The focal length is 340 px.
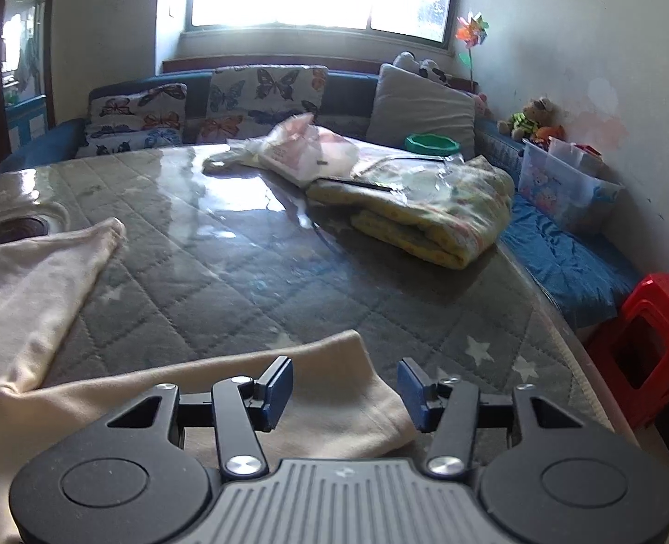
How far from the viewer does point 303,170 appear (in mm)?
382

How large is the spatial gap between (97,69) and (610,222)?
9.216 ft

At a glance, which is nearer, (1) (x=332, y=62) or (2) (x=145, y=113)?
(2) (x=145, y=113)

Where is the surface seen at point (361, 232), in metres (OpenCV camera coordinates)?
(0.026, -0.038, 0.328)

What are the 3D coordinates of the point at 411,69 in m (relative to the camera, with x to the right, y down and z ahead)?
(0.437, -1.187, 1.723)

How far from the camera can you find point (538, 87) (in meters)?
1.433

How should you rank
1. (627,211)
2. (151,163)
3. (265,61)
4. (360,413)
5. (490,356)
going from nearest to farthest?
1. (360,413)
2. (490,356)
3. (151,163)
4. (627,211)
5. (265,61)

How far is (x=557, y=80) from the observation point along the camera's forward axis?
4.216ft

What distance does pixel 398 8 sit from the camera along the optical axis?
211.8 centimetres

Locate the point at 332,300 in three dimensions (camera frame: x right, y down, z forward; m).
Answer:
(-0.001, 0.020, 0.245)

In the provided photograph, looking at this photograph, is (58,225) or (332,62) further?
(332,62)

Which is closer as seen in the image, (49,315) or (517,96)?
(49,315)

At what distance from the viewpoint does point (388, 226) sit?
306 mm

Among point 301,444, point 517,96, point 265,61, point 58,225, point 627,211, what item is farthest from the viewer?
point 265,61

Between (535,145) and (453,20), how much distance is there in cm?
174.1

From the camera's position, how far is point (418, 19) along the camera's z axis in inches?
85.92

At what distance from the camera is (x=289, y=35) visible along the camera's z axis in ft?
6.709

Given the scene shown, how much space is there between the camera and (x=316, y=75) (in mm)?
1585

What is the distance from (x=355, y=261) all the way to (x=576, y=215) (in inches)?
47.57

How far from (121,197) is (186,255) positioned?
178 millimetres

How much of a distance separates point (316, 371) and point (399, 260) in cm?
14.6

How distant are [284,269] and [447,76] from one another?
2.046 m

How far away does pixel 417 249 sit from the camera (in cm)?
29.0
